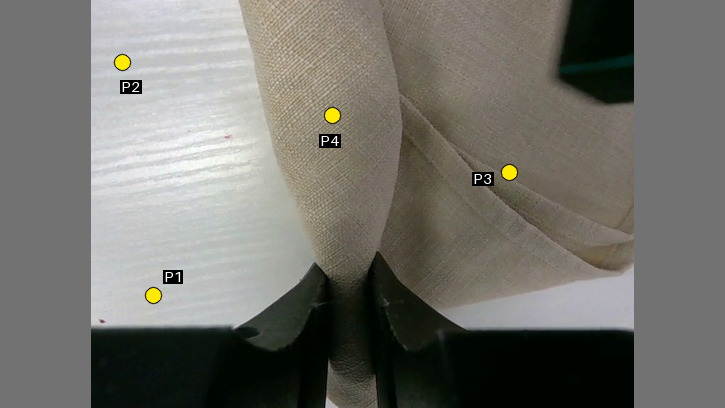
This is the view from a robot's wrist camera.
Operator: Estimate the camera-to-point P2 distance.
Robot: 4.7 in
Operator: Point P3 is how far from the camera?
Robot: 6.0 in
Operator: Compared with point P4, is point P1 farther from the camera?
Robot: Yes
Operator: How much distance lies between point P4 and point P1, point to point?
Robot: 4.4 in
